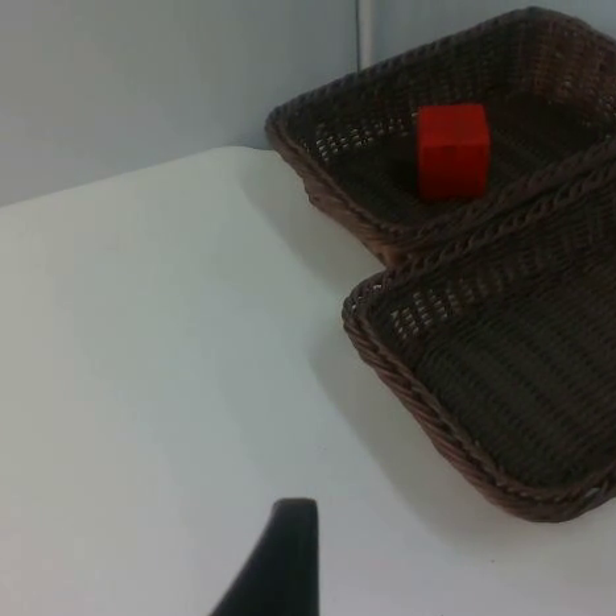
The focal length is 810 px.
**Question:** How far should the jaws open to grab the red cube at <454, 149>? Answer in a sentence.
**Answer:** I'd put it at 5.1 cm.

